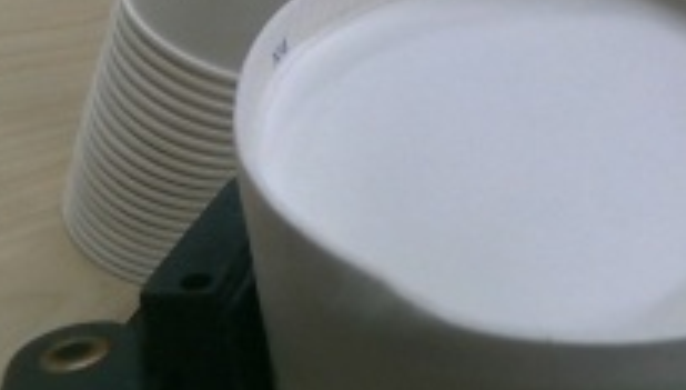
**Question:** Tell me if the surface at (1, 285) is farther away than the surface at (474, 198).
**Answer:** Yep

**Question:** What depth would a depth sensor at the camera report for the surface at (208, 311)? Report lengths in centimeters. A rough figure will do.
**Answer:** 7 cm

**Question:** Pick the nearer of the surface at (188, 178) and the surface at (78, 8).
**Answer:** The surface at (188, 178)

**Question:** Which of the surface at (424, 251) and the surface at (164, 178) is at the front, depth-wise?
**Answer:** The surface at (424, 251)

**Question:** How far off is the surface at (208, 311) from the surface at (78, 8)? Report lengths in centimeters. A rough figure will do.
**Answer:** 35 cm

